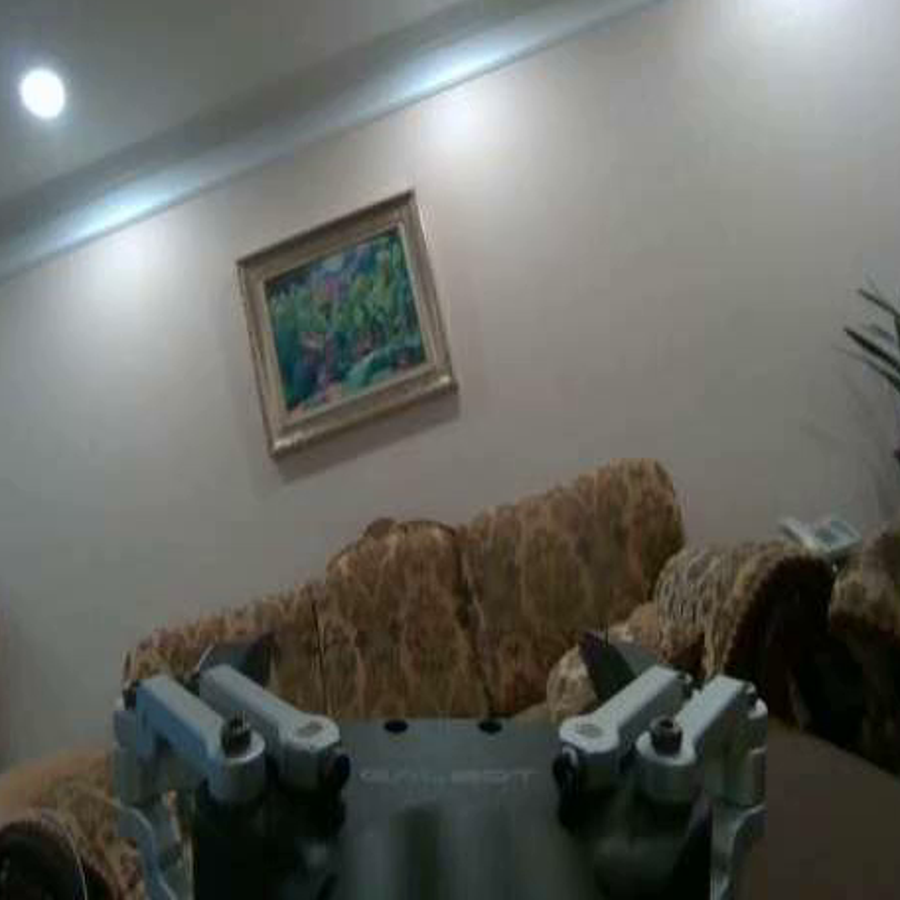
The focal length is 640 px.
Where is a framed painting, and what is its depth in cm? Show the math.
Position in the image: (346, 336)
Edges: (251, 343), (436, 303)
Apparent size = sqrt((436 - 251)^2 + (343 - 303)^2) = 189 px
Real size ≈ 80.7 cm
Distance from the camera = focal length * real size / apparent size = 640 * 80.7 / 189 = 273.3 cm
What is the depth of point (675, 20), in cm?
274.5
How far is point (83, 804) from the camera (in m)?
1.876
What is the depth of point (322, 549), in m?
2.654
